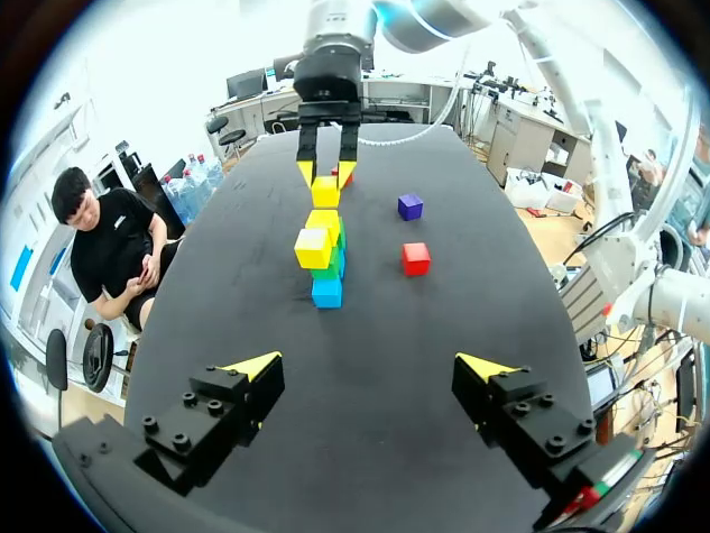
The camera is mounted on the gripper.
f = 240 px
Question: Can you estimate how far the loose red cube seen at (x=415, y=258) is from point (x=309, y=446)?
[1] 25.1 centimetres [2] 38.5 centimetres [3] 16.3 centimetres [4] 10.6 centimetres
Answer: 1

Question: Between point (x=408, y=339) and point (x=384, y=239), what's the distance?
[1] 8.6 centimetres [2] 16.0 centimetres
Answer: 2

Question: Report the depth difference of point (x=561, y=187) with respect to the loose red cube seen at (x=415, y=258).
[1] 118.2 centimetres [2] 204.5 centimetres [3] 68.3 centimetres
Answer: 1

Question: distance from camera to point (x=384, y=239)?
[1] 35.4 centimetres [2] 22.9 centimetres
Answer: 1

Question: checking depth order, point (x=221, y=112) or point (x=314, y=250) nearer the camera?
[1] point (x=221, y=112) [2] point (x=314, y=250)
Answer: 2

Question: distance camera point (x=177, y=320)
[1] 28.7 centimetres [2] 15.7 centimetres [3] 8.6 centimetres
Answer: 1

Question: Could you estimate how far point (x=309, y=446) is from the camera?
[1] 18.6 centimetres [2] 32.5 centimetres
Answer: 1

Question: Camera-to-point (x=408, y=339) range?
[1] 25.4 centimetres [2] 44.7 centimetres
Answer: 1

